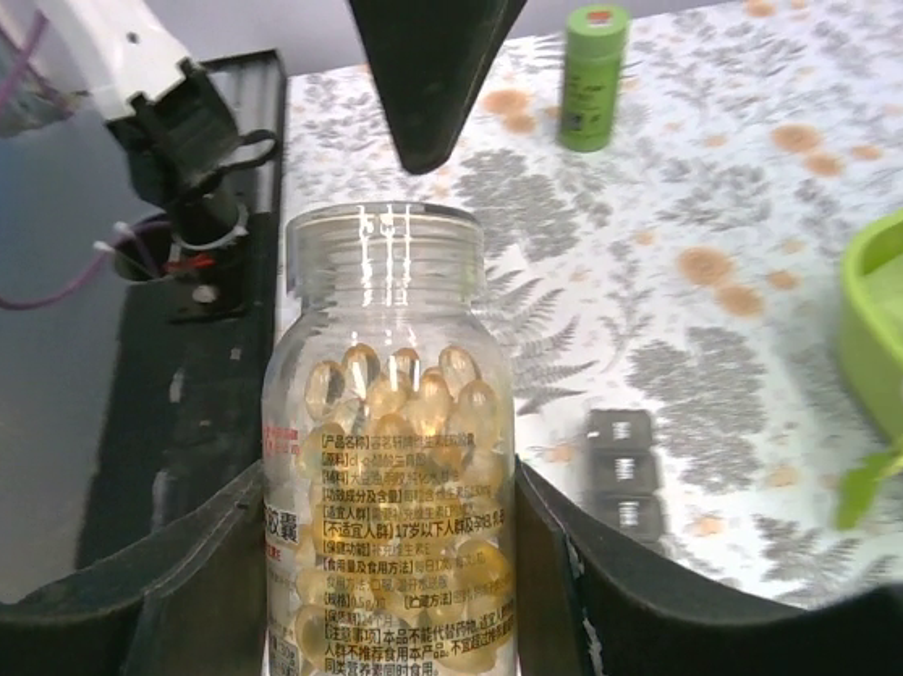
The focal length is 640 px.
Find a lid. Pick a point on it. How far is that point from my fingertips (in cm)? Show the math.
Where the fingertips would meet: at (394, 477), depth ≈ 14.9 cm
Lid: at (596, 28), depth ≈ 49.7 cm
Forward = object depth - fingertip depth = 49.7 - 14.9 = 34.8 cm
Right of the fingertips ≈ 15.6 cm
Down from the fingertips ≈ -30.9 cm
Total distance = √(forward² + right² + down²) = √(34.8² + 15.6² + (-30.9)²) = 49.1 cm
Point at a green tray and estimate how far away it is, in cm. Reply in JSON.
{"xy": [876, 359], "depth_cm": 35.3}
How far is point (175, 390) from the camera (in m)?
0.49
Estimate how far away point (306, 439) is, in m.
0.11
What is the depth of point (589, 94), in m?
0.53
